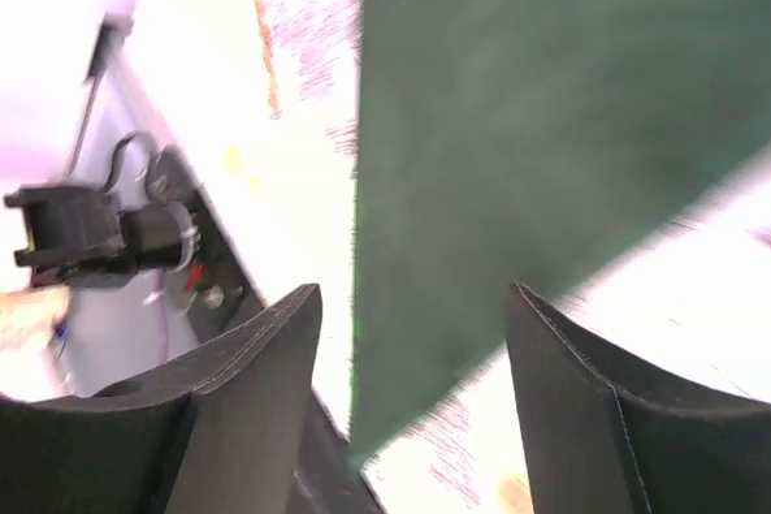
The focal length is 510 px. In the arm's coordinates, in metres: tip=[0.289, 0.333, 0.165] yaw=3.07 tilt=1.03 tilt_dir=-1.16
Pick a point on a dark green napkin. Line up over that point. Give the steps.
Dark green napkin: at (574, 68)
Going straight down, the gripper lands at: (586, 265)
Gap right in the image ≈ -0.005 m
Gap up in the image ≈ 0.102 m
Image right, in the arm's axes = (cos(yaw), sin(yaw)) = (cos(3.07), sin(3.07)) = (-0.997, 0.072)
Image up, in the arm's axes = (-sin(yaw), cos(yaw)) = (-0.072, -0.997)
Move = gap right × image right + gap up × image up = -0.005 × (-0.997, 0.072) + 0.102 × (-0.072, -0.997) = (-0.002, -0.102) m
Goal = tip + move = (0.289, 0.333) + (-0.002, -0.102) = (0.287, 0.231) m
Length of the move = √((-0.002)² + (-0.102)²) = 0.102 m
Lined up before the move (within 0.02 m)? 0.102 ≥ 0.02, so no
